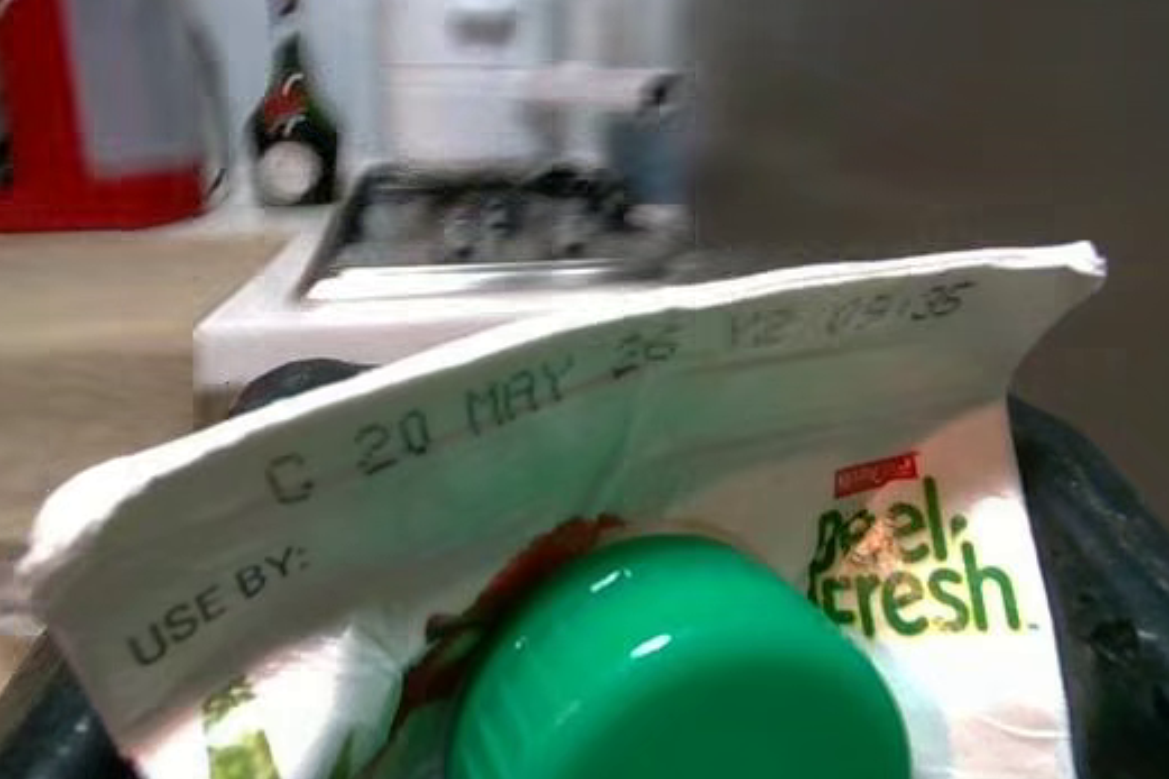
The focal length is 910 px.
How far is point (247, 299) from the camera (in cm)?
58.2
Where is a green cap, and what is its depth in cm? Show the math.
Pixel: (669, 703)
Edges: (467, 693), (889, 693)
Apparent size = 889 - 467 = 422 px
Actual size ≈ 2.9 cm
Distance = focal length * actual size / apparent size = 910 * 2.9 / 422 = 6.3 cm
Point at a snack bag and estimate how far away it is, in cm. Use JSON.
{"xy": [270, 591], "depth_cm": 5.8}
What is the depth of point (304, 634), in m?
0.060
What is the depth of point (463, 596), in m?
0.064
